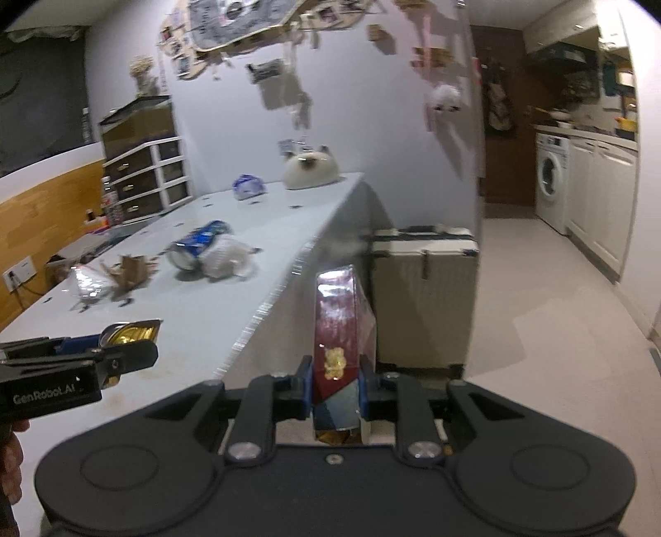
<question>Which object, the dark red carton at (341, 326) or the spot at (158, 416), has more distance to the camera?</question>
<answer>The dark red carton at (341, 326)</answer>
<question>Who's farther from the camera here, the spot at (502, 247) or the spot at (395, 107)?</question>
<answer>The spot at (502, 247)</answer>
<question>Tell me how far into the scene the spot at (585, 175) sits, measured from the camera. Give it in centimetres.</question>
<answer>About 156 cm</answer>
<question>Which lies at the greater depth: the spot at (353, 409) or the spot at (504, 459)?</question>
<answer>The spot at (353, 409)</answer>
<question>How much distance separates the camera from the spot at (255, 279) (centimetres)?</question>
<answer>About 39 cm</answer>
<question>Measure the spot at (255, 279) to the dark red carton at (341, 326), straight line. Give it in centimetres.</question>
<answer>About 28 cm</answer>
